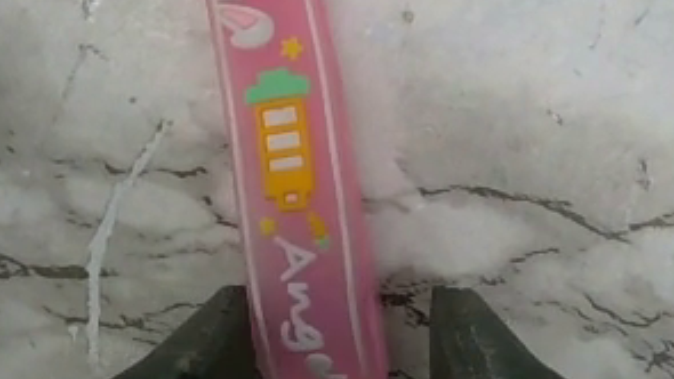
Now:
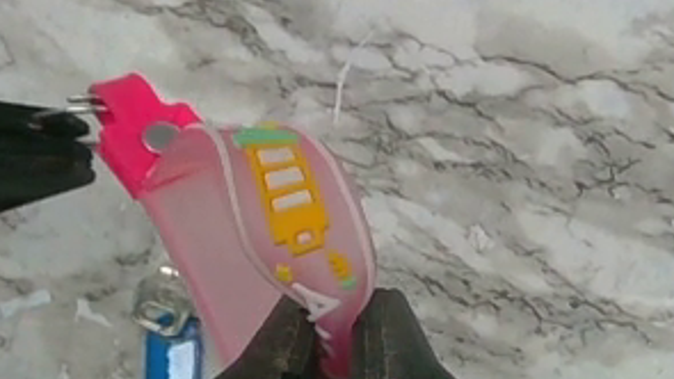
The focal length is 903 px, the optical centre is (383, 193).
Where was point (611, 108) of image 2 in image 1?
out of view
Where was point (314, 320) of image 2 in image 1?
on the gripper
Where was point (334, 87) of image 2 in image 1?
[85, 278]
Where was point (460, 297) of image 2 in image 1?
out of view
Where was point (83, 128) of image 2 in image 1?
moved
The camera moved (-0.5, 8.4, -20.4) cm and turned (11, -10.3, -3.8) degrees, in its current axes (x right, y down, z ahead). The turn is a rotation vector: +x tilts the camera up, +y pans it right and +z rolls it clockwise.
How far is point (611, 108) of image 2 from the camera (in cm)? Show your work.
Match in image 1: out of view, so can't triangulate
Depth ~ 34.5 cm
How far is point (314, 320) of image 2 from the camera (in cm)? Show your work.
Match in image 1: it moves with the camera, so can't triangulate
Depth ~ 12.7 cm
